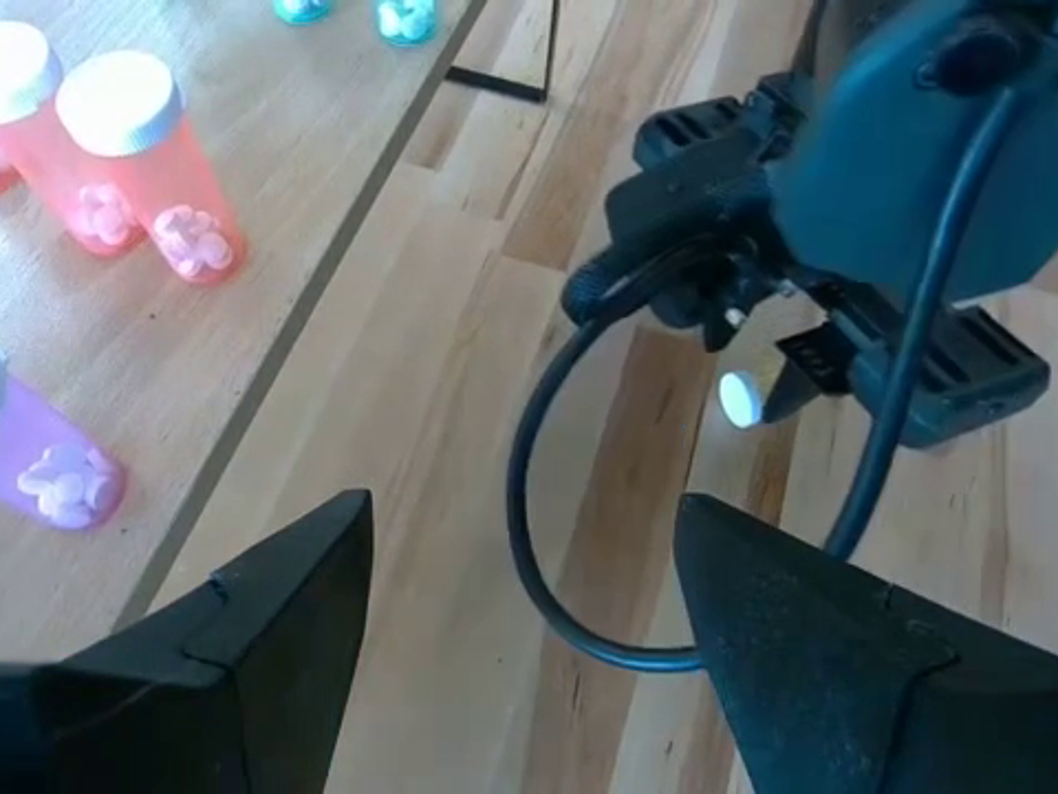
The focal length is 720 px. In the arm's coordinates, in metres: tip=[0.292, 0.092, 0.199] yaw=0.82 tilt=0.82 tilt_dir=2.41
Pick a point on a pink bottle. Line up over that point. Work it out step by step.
Pink bottle: pixel (120, 95)
Where the gripper would land: (516, 680)
Offset right in the picture ≈ -0.089 m
Offset up in the picture ≈ 0.101 m
Picture right, in the arm's axes = (cos(yaw), sin(yaw)) = (cos(0.82), sin(0.82)) = (0.682, 0.731)
Picture up, in the arm's axes = (-sin(yaw), cos(yaw)) = (-0.731, 0.682)
Move = offset right × picture right + offset up × picture up = -0.089 × (0.682, 0.731) + 0.101 × (-0.731, 0.682) = (-0.135, 0.004) m
Target = tip + move = (0.292, 0.092) + (-0.135, 0.004) = (0.157, 0.096) m
Distance to move = √((-0.135)² + 0.004²) = 0.135 m
Lined up already (within 0.02 m)? 0.135 ≥ 0.02, so no
